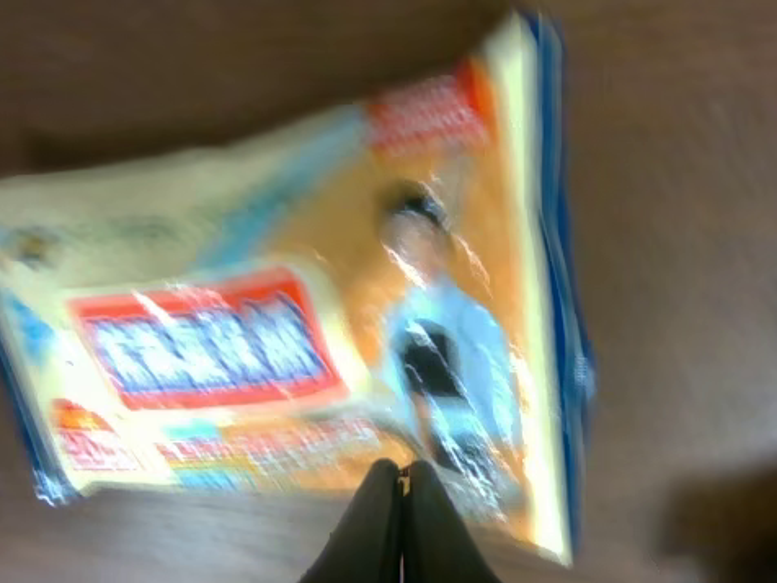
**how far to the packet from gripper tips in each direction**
0.036 m to the left, 0.004 m up, 0.066 m forward

